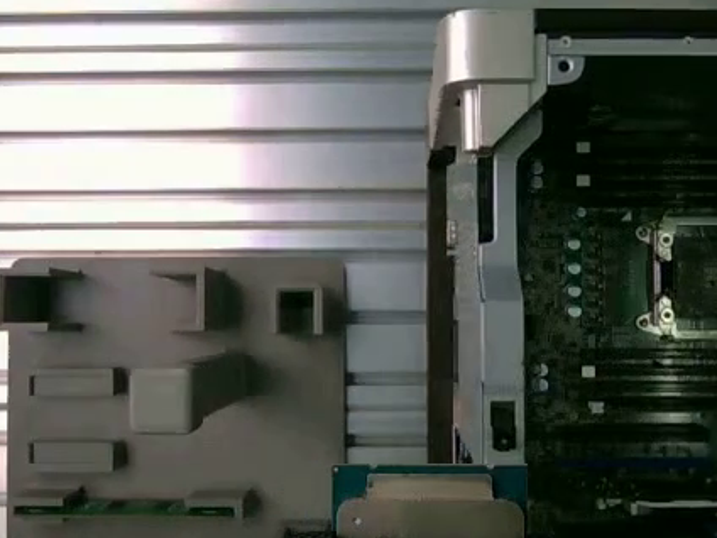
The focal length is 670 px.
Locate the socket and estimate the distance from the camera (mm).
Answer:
(709,276), 403 mm

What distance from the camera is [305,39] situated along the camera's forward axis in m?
0.453

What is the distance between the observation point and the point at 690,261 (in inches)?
15.91

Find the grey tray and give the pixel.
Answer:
(175,423)

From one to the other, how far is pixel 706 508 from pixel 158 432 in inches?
10.73

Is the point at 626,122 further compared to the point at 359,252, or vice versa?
the point at 359,252

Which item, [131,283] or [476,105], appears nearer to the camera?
[476,105]

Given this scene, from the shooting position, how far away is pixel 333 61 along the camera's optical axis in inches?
17.74

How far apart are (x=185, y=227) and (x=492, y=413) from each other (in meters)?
0.268

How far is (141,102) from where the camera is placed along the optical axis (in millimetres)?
457

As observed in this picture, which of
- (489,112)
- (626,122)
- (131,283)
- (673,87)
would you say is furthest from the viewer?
(131,283)

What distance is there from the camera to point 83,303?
0.444 meters

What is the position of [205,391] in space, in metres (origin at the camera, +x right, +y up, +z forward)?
(-0.073, -0.059, 0.325)

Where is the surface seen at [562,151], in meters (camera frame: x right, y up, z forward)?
(0.127, 0.073, 0.415)

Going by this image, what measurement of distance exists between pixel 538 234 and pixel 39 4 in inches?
14.41

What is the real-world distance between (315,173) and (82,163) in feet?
0.512

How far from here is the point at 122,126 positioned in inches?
17.98

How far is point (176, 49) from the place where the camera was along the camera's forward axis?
0.458 meters

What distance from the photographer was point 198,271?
1.314 feet
